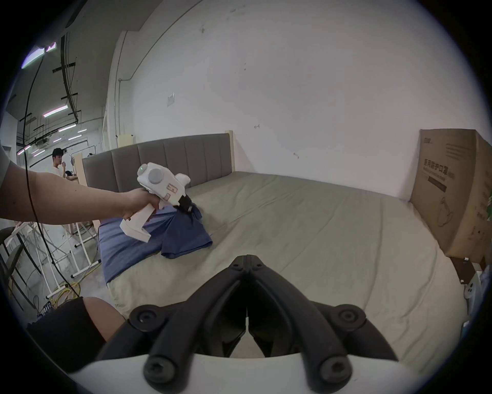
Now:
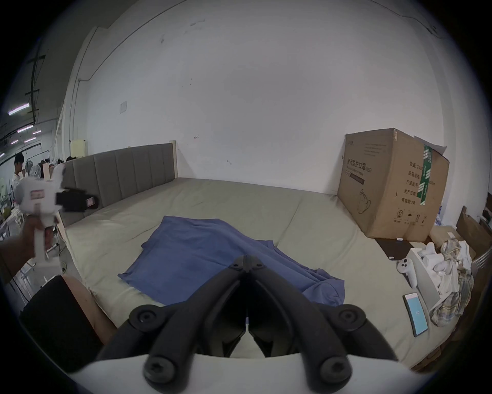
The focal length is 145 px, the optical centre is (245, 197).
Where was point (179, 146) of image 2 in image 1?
[237, 137]
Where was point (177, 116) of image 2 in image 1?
[232, 104]
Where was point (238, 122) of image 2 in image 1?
[306, 109]
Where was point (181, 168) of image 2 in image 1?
[239, 161]
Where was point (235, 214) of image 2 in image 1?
[318, 221]
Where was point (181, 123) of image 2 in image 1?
[237, 111]
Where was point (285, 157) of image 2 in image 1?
[360, 152]
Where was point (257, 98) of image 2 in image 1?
[324, 82]
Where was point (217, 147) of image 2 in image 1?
[281, 137]
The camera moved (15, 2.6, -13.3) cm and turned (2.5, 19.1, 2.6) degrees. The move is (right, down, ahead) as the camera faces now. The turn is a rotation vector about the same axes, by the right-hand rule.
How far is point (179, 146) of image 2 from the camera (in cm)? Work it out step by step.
Same point in image 1: (237, 137)
Lens distortion: too large to triangulate
Depth by eye ≈ 131.2 cm
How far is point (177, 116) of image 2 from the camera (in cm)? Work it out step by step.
Same point in image 1: (232, 104)
Lens distortion: too large to triangulate
Depth by eye ≈ 120.5 cm
